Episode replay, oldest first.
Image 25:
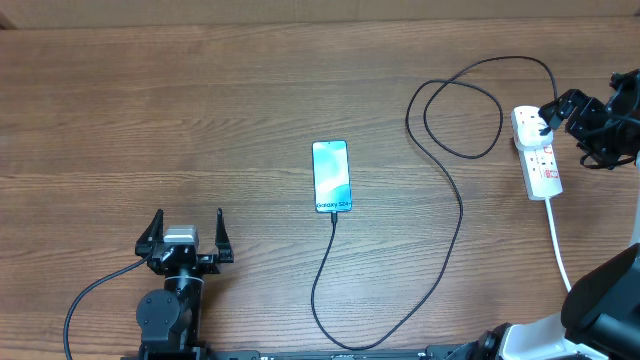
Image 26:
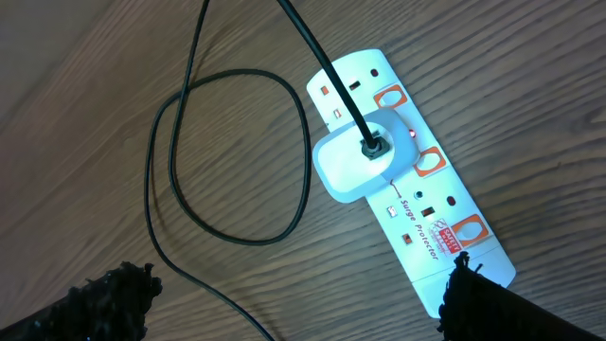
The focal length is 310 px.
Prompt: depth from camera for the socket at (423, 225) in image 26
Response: It's roughly 0.219 m from the lens.

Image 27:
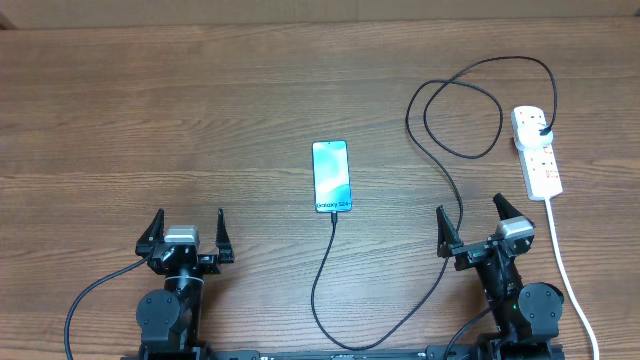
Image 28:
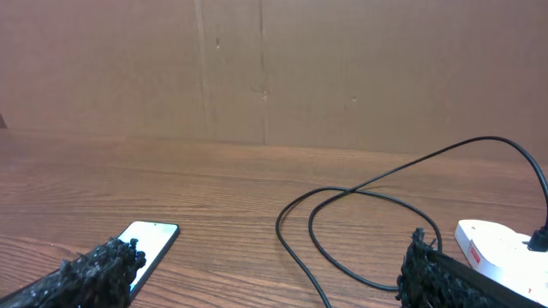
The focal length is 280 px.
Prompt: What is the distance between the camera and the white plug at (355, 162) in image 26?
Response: Its depth is about 0.205 m.

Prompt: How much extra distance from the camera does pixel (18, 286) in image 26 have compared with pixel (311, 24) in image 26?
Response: Close to 0.198 m.

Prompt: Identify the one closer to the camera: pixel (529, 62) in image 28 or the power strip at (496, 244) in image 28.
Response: It's the power strip at (496, 244) in image 28.

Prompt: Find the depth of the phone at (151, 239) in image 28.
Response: I'd estimate 0.364 m.

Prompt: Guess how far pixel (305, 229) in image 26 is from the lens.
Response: About 0.284 m from the camera.

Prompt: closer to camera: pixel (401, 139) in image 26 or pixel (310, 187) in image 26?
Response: Pixel (401, 139) in image 26, by the look of it.

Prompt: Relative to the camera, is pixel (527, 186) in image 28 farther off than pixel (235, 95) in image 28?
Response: No.

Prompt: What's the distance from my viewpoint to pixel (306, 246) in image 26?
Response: 0.284 m.

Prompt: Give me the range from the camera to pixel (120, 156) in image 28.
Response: It's about 0.629 m away.

